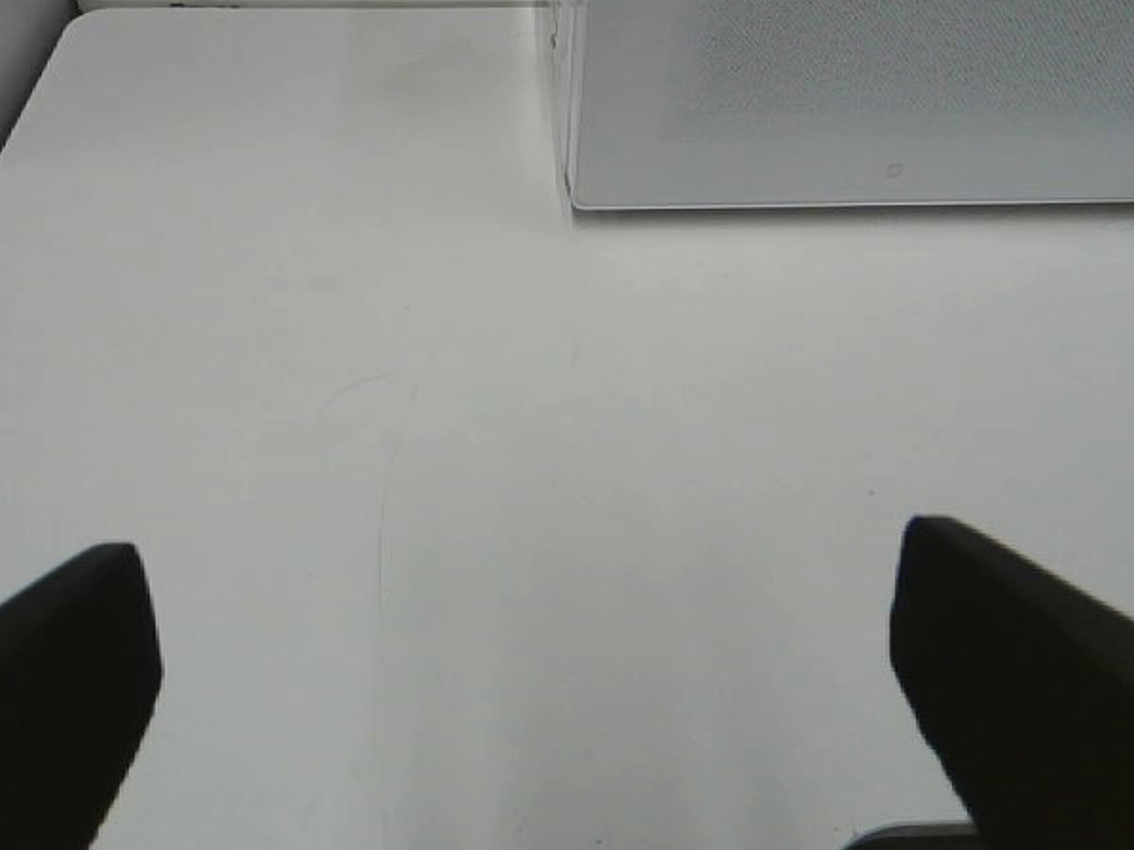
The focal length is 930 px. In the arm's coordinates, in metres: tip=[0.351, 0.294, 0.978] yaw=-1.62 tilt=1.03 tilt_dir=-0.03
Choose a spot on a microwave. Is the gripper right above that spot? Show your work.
Microwave: pixel (713, 88)
Spot straight below the gripper: below the image
Offset right in the image ≈ 0.093 m
Offset up in the image ≈ 0.365 m
Image right, in the arm's axes = (cos(yaw), sin(yaw)) = (cos(-1.62), sin(-1.62)) = (-0.049, -0.999)
Image up, in the arm's axes = (-sin(yaw), cos(yaw)) = (0.999, -0.049)
Move = offset right × image right + offset up × image up = 0.093 × (-0.049, -0.999) + 0.365 × (0.999, -0.049) = (0.360, -0.111) m
Target = tip + move = (0.351, 0.294) + (0.360, -0.111) = (0.711, 0.183) m
Length of the move = √(0.360² + (-0.111)²) = 0.377 m
Lined up (within 0.02 m)? 0.377 ≥ 0.02, so no
